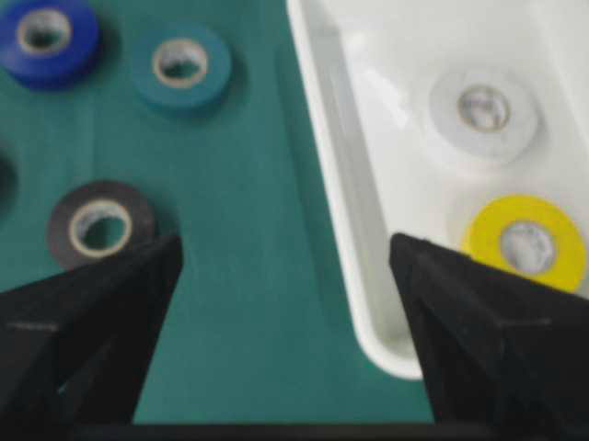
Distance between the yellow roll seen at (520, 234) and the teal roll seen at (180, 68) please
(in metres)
0.260

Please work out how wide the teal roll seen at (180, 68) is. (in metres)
0.068

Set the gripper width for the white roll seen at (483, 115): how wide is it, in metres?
0.076

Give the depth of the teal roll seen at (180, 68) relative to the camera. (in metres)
0.430

